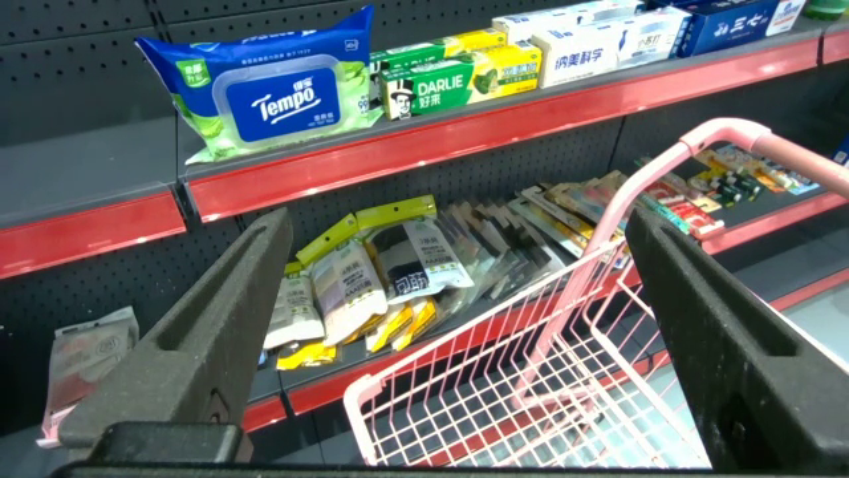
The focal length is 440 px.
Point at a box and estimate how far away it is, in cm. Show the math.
Pixel: (472, 77)
Endpoints: (457, 56), (467, 103)
Apparent span = √((467 - 457)² + (103 - 56)²) = 48 px
Actual span ≈ 5.2 cm
Distance from the camera = focal length · actual span / apparent span = 440 · 5.2 / 48 = 47.7 cm
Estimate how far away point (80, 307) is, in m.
0.749
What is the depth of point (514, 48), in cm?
52.4
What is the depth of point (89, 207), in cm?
37.3
